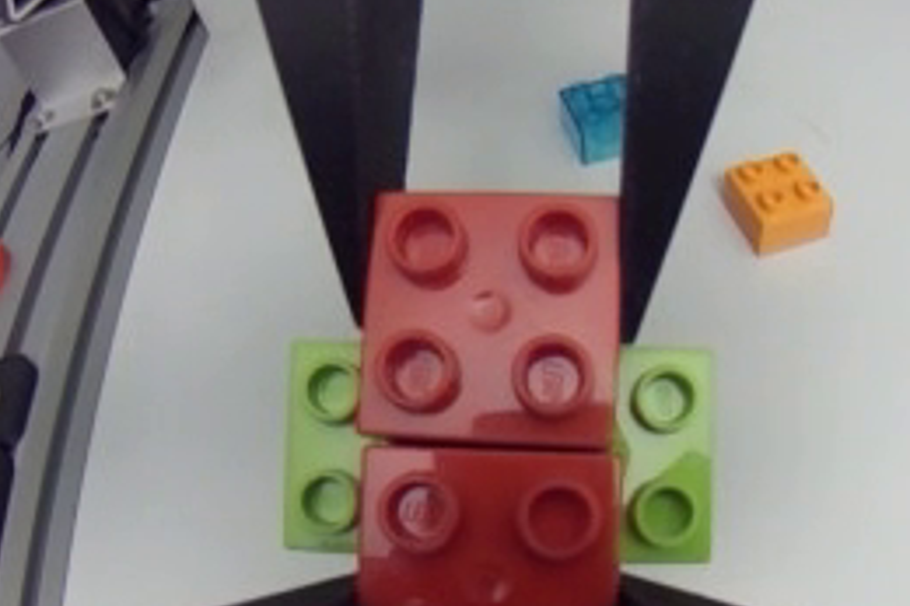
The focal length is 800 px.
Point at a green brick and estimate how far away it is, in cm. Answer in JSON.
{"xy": [663, 390], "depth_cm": 10.5}
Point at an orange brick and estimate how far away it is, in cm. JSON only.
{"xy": [775, 194], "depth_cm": 27.5}
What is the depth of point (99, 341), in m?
0.307
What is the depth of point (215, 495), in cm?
27.0
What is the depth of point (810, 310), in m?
0.271
